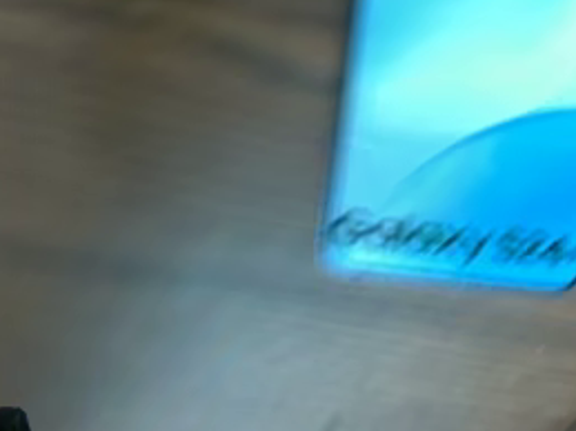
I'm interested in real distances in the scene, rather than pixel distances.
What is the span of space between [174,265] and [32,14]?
0.247 ft

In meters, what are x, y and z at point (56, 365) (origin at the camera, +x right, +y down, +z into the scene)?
(-0.068, 0.045, 0.230)

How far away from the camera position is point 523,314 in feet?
0.697

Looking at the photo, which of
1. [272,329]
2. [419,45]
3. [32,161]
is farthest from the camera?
[272,329]

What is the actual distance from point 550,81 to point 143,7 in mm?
101

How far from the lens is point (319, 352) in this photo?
0.222m

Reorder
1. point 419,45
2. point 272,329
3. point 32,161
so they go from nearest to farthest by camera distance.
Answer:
1. point 419,45
2. point 32,161
3. point 272,329

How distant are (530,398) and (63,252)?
14.9cm

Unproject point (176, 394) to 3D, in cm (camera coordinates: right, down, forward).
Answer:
(-3.3, 5.5, 23.3)

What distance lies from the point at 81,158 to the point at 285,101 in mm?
56

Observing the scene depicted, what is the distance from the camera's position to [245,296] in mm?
215

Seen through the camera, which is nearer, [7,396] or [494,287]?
[494,287]

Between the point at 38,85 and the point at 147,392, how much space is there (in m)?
0.099

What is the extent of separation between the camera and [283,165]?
0.195m

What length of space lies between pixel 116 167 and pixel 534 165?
110 millimetres

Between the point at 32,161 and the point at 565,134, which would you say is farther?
the point at 32,161

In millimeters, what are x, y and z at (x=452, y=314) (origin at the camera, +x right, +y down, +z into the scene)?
(50, 30, 214)

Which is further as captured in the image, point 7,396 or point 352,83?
point 7,396

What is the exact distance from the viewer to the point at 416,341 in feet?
0.718

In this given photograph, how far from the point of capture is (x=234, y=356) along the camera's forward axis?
8.86 inches

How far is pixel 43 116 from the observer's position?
0.636 feet

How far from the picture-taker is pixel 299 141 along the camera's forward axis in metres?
0.192

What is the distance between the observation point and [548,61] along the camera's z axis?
169 millimetres
